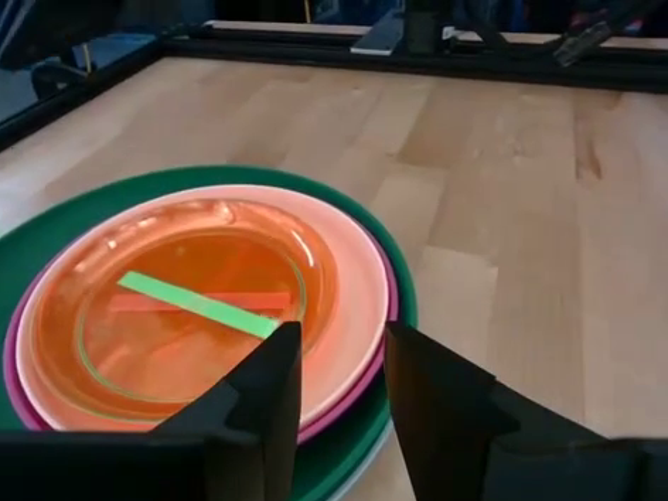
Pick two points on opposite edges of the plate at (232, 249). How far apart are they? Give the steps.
Physical size ≈ 16.4 cm
Edges: (20, 376), (316, 233)
Size in pixels = √((316 - 20)² + (376 - 233)²) = 329 px
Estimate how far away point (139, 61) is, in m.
0.625
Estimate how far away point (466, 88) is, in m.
0.500
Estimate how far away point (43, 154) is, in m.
0.453
